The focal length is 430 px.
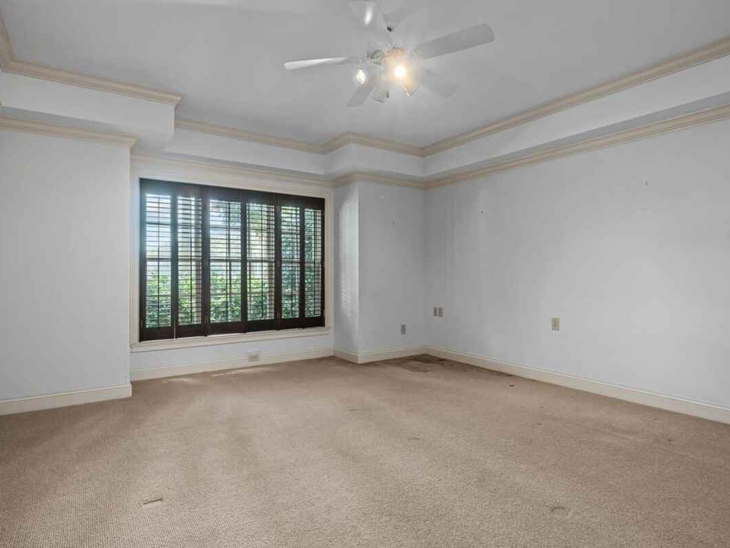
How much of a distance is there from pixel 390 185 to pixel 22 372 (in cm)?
441

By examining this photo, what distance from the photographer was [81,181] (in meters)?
3.96

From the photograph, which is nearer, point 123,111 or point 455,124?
point 123,111

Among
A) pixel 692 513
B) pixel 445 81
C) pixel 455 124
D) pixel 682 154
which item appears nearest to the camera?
pixel 692 513

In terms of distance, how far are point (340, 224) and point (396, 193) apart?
0.89 meters

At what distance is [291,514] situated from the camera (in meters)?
2.16

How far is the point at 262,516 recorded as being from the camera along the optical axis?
7.00 ft

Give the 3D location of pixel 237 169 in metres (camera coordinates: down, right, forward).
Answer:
(-1.27, -1.54, 5.24)

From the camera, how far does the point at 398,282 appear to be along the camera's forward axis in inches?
234

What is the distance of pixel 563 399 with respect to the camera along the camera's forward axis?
3961 millimetres

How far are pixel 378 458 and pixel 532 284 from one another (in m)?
2.86

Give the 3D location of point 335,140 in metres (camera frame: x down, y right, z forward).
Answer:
(-1.63, -0.36, 5.27)

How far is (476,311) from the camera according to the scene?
5413 millimetres

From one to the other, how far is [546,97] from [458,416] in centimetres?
299

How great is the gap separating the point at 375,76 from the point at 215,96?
176 cm

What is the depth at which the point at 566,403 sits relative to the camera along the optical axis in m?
3.86

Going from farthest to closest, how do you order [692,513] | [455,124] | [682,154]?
[455,124] → [682,154] → [692,513]

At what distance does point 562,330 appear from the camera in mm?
4457

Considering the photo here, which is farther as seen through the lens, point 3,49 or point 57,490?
point 3,49

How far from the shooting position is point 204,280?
16.7 feet

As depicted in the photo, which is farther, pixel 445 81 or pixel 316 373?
pixel 316 373

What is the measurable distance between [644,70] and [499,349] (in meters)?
3.12

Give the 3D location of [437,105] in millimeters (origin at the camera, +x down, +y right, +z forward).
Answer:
(-1639, 706, 4177)
